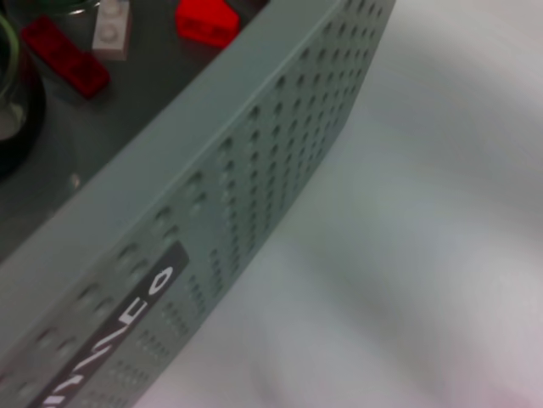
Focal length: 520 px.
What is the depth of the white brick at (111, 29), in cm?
27.5
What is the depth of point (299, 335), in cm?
22.4
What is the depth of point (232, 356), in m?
0.219
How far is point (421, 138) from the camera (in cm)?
26.4
